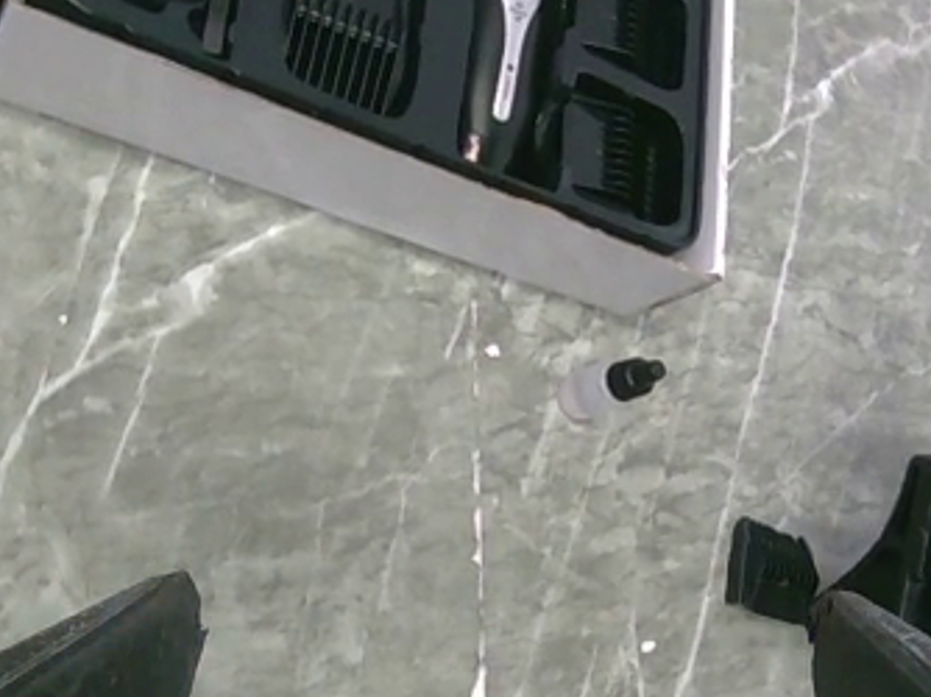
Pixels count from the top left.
1. Should the TCP slide left or right to align with the white cardboard box at (x=32, y=59)?
A) left
B) right
A
2. Should the TCP slide left or right to align with the small bottle?
A) left
B) right
B
3. In the approach direction, what's the distance between the fingertips and the small bottle?
A) 9.0 inches
B) 16.0 inches
C) 28.7 inches
D) 51.5 inches
A
